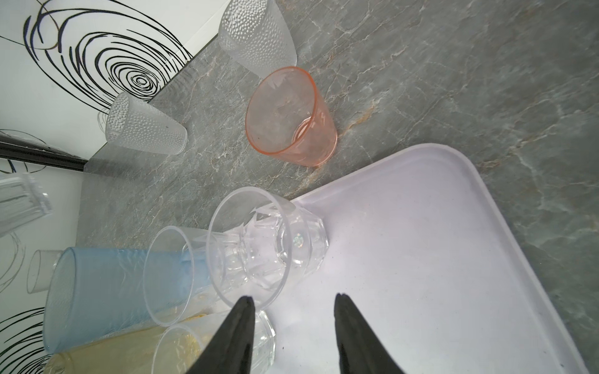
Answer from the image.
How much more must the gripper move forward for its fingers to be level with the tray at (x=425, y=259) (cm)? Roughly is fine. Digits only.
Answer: 6
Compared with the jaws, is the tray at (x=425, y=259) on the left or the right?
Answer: right
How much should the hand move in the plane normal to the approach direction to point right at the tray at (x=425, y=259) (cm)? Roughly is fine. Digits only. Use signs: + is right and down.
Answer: [11, 4]
